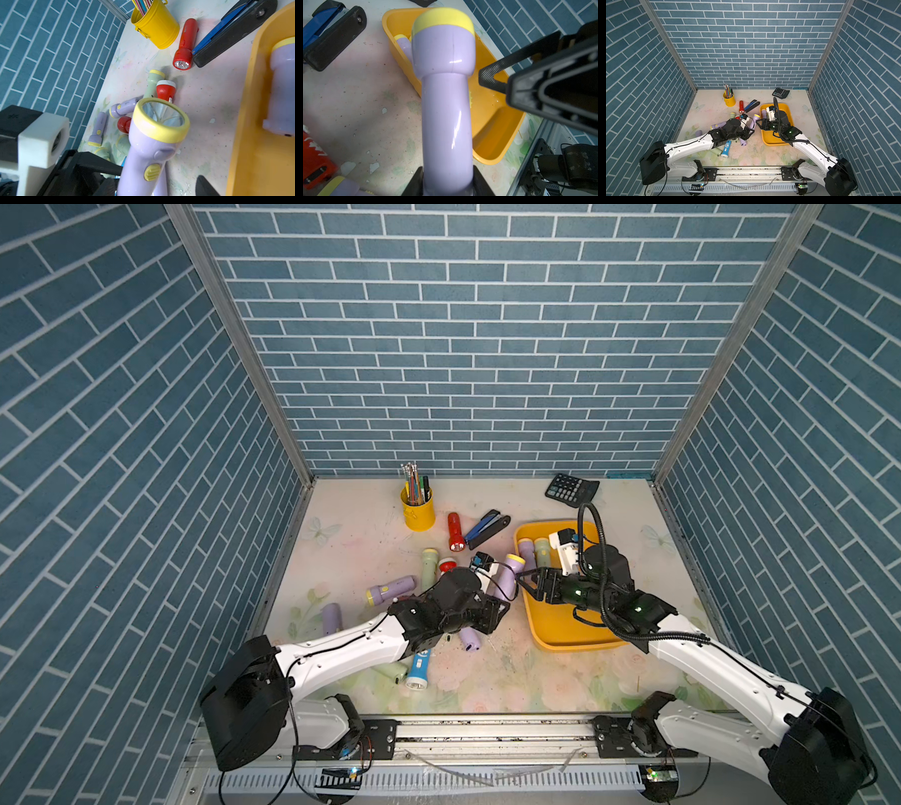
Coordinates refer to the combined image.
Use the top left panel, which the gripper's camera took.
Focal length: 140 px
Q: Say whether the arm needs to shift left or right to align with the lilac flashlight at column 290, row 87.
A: Right.
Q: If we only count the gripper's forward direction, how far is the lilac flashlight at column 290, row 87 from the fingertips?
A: 10.8 cm.
